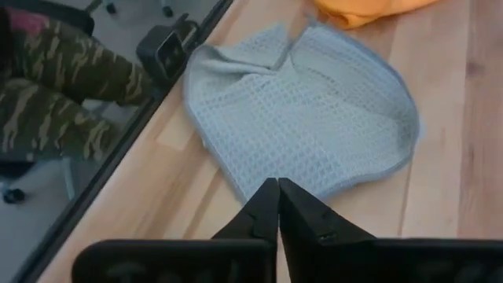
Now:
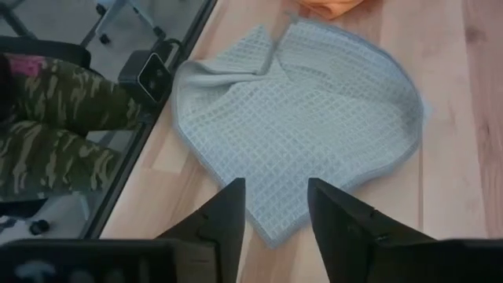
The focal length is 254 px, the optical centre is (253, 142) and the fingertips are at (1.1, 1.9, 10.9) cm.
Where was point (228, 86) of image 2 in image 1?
[240, 76]
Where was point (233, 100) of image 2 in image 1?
[244, 89]
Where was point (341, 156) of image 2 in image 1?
[339, 157]
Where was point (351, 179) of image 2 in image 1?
[345, 179]
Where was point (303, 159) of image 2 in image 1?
[304, 155]
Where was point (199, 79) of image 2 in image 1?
[213, 64]
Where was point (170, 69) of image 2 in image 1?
[185, 49]
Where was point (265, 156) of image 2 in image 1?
[268, 146]
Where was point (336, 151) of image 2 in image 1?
[335, 152]
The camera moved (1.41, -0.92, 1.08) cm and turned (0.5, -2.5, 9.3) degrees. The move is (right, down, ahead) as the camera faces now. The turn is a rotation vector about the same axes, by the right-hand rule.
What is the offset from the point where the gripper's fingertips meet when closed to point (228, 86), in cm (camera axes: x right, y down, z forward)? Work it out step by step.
Same point in image 1: (240, 76)
Lens distortion: small
Corrected for the turn = (240, 76) rotated by (-0.5, 2.5, -9.3) degrees = (241, 81)
Disparity in x = 241 - 228 = 13 px
Pixels from centre = 241 - 253 = -12 px
Depth = (focal length · move right - pixels from centre · move ahead) / disparity = (254 · 1.41 - (-12) · 1.08) / 13 = (358.14 - (-12.96)) / 13 = 371.1 / 13 = 28.5 cm
Right of the camera = (x - centre x) · depth / focal length = (228 - 253) · 28.5 / 254 = -2.8 cm
Down from the camera = (y - centre y) · depth / focal length = (86 - 142) · 28.5 / 254 = -6.3 cm
Offset = (right, down, depth) - fingertips = (-2.8, -6.3, 28.5) - (1.1, 1.9, 10.9) = (-3.9, -8.2, 17.6) cm
Between the fingers? no
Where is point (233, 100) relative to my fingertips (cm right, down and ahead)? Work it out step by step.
Same point in image 1: (244, 89)
Lens distortion: small
Corrected for the turn = (244, 89) rotated by (-0.5, 2.5, -9.3) degrees = (247, 93)
Disparity in x = 247 - 233 = 14 px
Pixels from centre = 247 - 253 = -6 px
Depth = (focal length · move right - pixels from centre · move ahead) / disparity = (254 · 1.41 - (-6) · 1.08) / 14 = (358.14 - (-6.48)) / 14 = 364.62 / 14 = 26.0 cm
Right of the camera = (x - centre x) · depth / focal length = (233 - 253) · 26.0 / 254 = -2.0 cm
Down from the camera = (y - centre y) · depth / focal length = (100 - 142) · 26.0 / 254 = -4.3 cm
Offset = (right, down, depth) - fingertips = (-2.0, -4.3, 26.0) - (1.1, 1.9, 10.9) = (-3.1, -6.2, 15.1) cm
Between the fingers? no
